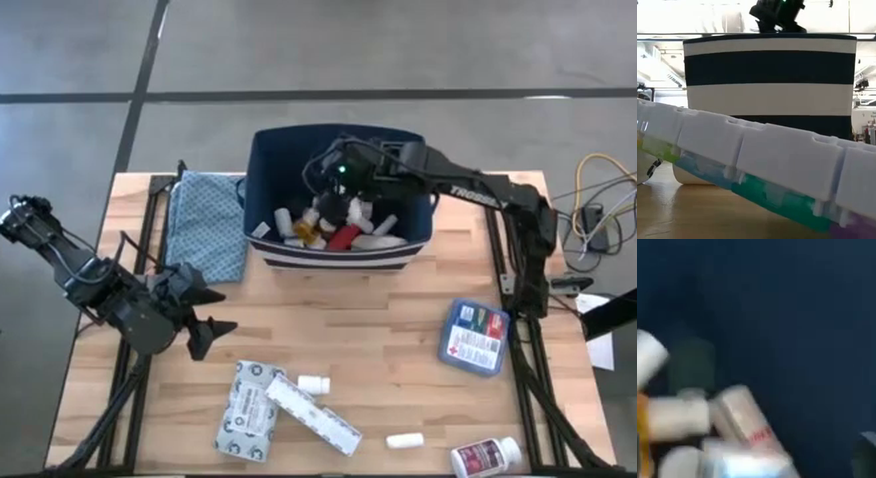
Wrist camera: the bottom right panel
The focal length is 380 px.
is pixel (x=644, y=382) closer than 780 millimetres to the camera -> Yep.
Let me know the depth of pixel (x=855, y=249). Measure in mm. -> Approximately 260 millimetres.
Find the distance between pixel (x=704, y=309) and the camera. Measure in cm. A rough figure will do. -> Approximately 38 centimetres.
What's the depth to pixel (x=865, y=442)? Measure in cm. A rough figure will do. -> Approximately 10 centimetres.
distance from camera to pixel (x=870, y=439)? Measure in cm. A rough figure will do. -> Approximately 10 centimetres.
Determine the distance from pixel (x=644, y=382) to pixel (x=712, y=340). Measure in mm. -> Approximately 81 millimetres.
